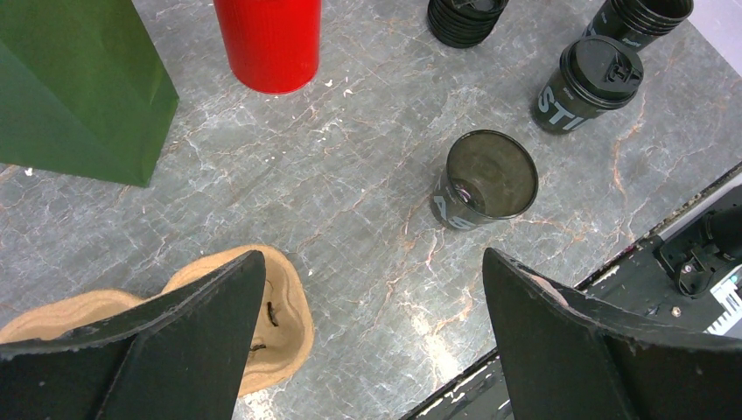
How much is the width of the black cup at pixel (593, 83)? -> Roughly 0.077 meters
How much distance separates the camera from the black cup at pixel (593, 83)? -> Roughly 0.387 meters
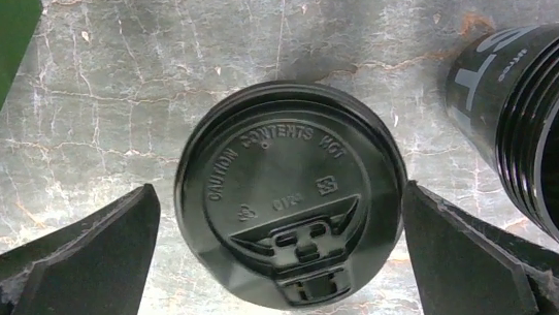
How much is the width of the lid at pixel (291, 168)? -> Roughly 0.078 meters
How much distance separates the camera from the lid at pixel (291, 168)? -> Roughly 0.146 meters
